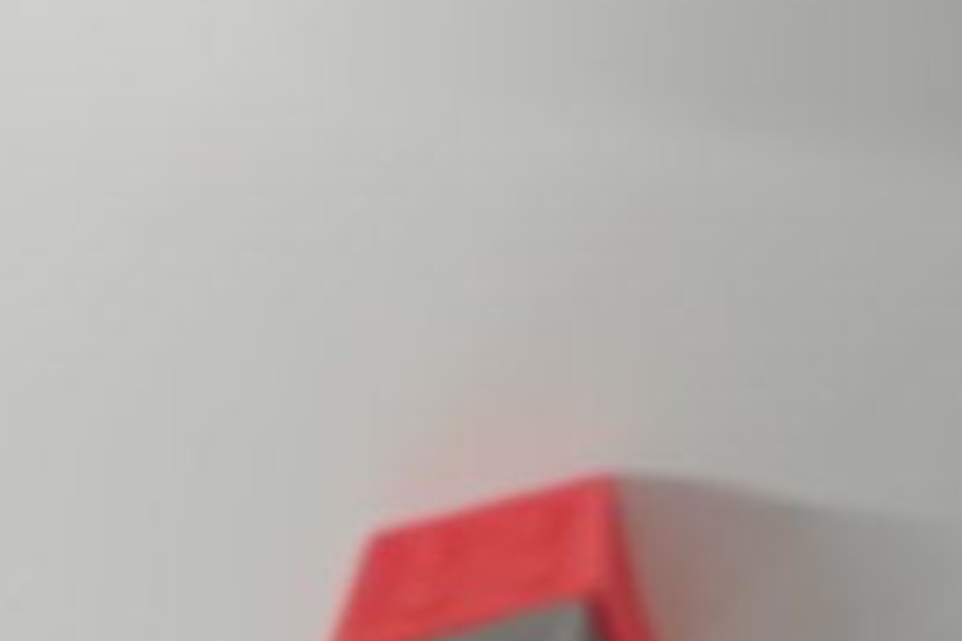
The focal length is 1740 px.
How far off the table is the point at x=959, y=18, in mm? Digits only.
0
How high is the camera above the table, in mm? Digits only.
349
